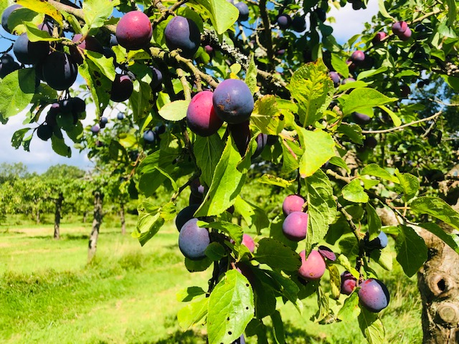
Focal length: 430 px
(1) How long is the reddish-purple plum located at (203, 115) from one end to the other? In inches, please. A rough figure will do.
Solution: around 2 inches
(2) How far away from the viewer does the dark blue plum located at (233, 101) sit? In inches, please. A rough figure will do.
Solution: around 16 inches
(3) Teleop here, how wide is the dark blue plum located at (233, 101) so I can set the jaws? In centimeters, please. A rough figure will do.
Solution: around 4 centimeters
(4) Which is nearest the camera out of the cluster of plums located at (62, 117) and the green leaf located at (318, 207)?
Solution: the green leaf
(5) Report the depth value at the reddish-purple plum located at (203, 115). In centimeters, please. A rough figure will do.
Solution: around 44 centimeters
